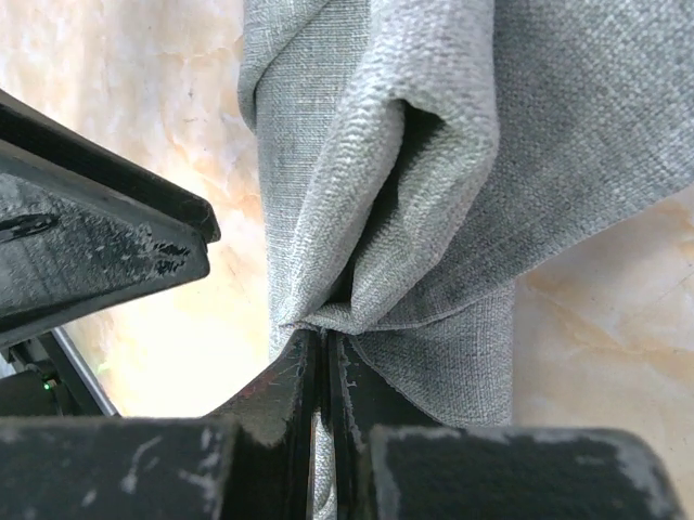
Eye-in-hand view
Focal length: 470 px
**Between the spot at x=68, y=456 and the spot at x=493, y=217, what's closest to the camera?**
The spot at x=68, y=456.

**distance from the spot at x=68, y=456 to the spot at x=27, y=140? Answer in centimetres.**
11.7cm.

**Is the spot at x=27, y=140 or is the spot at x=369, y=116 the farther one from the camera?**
The spot at x=27, y=140.

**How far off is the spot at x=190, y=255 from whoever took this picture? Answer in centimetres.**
11.4cm.

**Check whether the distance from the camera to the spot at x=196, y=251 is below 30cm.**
Yes.

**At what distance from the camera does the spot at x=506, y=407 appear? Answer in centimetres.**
12.7cm.

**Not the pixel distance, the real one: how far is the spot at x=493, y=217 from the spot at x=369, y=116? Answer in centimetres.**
4.3cm.

